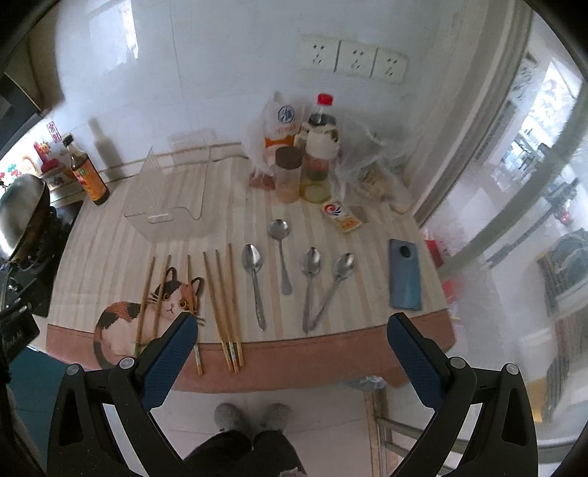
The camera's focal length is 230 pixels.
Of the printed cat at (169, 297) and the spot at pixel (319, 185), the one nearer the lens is the printed cat at (169, 297).
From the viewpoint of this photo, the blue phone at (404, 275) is 0.41 m away.
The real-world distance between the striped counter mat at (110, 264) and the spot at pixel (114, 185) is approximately 0.30 m.
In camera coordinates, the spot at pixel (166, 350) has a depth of 0.08 m.
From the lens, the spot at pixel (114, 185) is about 0.52 m away.
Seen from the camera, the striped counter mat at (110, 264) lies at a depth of 0.39 m.
